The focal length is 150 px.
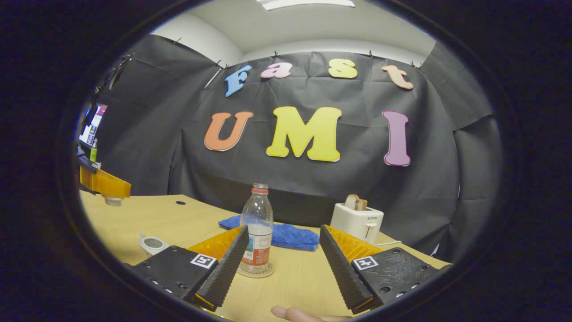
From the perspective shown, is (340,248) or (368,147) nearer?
(340,248)

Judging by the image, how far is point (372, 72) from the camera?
634 millimetres

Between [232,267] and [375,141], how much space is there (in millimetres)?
702

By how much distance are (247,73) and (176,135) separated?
0.854m

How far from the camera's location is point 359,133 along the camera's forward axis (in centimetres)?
61.3

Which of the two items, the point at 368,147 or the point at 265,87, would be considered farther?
the point at 265,87

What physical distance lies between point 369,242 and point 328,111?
68.5cm

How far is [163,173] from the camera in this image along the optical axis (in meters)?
0.855

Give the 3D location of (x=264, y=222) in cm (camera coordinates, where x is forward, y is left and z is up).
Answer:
(24.0, 4.2, -11.8)

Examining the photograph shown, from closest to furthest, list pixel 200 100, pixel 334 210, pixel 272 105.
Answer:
pixel 334 210
pixel 272 105
pixel 200 100

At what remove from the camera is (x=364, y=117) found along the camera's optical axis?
2.025ft

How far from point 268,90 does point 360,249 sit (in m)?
1.002

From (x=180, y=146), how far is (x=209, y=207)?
2.298ft

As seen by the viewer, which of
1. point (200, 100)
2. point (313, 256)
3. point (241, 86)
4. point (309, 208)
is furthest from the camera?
point (200, 100)

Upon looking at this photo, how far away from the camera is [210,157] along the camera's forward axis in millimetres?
834

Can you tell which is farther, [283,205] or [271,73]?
[271,73]

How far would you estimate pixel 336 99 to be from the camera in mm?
689

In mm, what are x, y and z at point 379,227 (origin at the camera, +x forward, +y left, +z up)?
(351, -292, -229)

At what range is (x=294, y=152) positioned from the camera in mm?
694

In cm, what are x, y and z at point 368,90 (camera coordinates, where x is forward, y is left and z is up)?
(63.4, -47.1, 49.0)

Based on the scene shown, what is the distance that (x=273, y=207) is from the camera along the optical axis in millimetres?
680

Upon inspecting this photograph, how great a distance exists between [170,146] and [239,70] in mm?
968

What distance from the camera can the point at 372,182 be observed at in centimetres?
56.6
